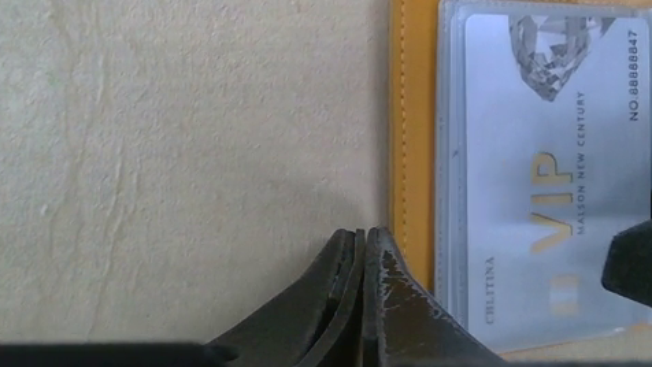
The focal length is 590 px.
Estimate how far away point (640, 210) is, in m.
0.172
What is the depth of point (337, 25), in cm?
15.0
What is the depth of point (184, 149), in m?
0.139
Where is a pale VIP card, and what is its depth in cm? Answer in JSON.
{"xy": [555, 69], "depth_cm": 16.0}
